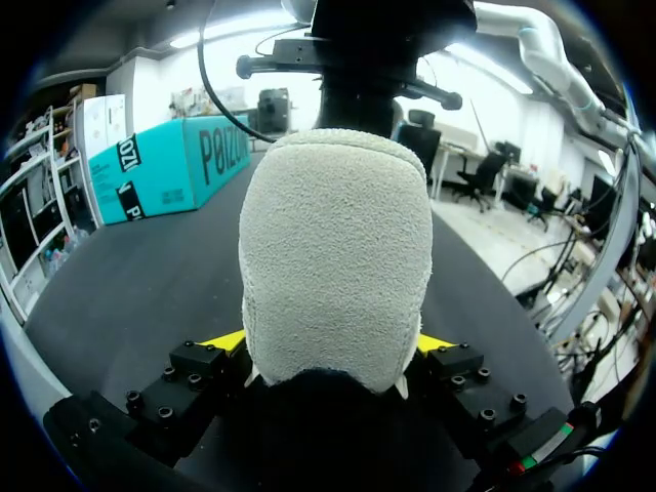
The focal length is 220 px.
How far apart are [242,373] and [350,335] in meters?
0.058

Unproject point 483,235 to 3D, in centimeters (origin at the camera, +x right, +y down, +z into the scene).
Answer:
(166.3, -17.4, 189.0)

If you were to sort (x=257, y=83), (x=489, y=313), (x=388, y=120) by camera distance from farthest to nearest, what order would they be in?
(x=257, y=83)
(x=489, y=313)
(x=388, y=120)

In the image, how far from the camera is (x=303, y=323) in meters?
0.062

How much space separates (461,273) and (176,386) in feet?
0.793

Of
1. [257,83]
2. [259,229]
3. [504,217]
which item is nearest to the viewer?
[259,229]

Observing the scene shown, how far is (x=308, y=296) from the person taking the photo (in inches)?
2.40

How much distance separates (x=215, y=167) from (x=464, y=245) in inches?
17.75

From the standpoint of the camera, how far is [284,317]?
0.063 meters

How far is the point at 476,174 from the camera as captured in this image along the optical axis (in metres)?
2.323

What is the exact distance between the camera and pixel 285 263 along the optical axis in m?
0.061

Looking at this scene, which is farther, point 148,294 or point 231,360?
point 148,294

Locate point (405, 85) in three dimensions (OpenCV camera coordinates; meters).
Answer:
(0.049, -0.106, 0.102)

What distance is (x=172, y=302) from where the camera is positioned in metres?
0.148

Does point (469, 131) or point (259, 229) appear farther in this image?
point (469, 131)

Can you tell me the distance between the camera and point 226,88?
2070mm

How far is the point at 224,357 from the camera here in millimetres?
72

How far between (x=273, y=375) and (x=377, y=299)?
0.152ft

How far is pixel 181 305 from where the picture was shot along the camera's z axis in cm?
14.8

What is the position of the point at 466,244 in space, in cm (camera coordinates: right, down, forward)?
(18.5, -0.9, 24.6)

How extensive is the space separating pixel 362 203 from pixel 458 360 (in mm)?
66

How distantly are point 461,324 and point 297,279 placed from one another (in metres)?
0.149

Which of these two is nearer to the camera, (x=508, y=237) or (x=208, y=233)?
(x=208, y=233)
